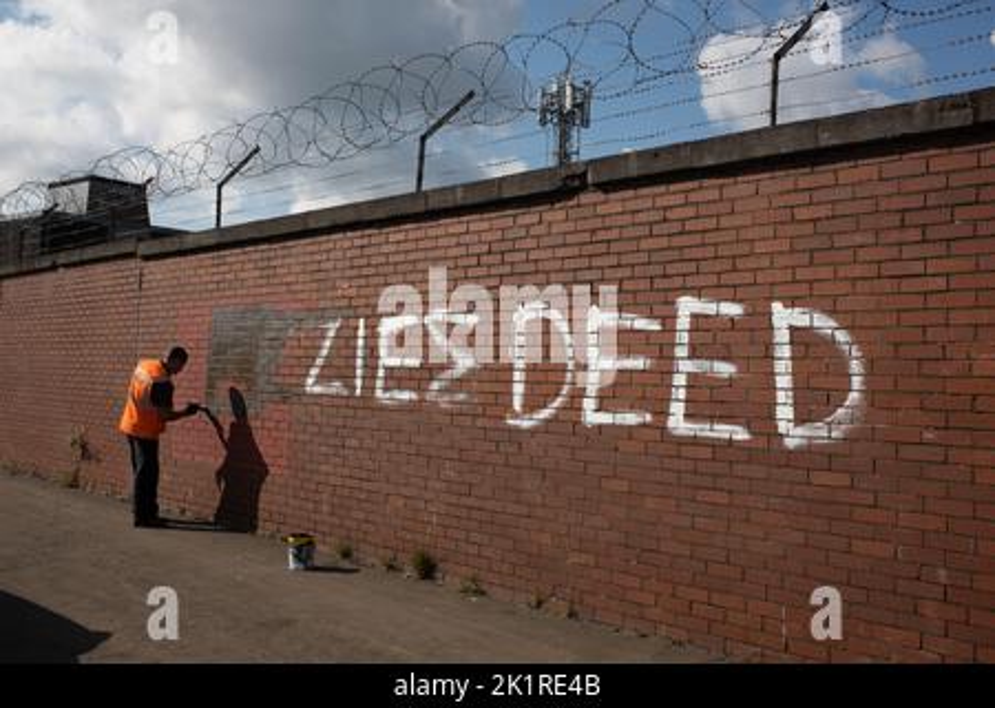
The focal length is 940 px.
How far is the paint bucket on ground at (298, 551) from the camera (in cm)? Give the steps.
Endpoints: (300, 532), (300, 570)
True size ≈ 28.5 cm
Size in the image = 570 - 532 = 38 px
Distance from the camera = focal length · true size / size in the image = 940 · 28.5 / 38 = 705.0 cm
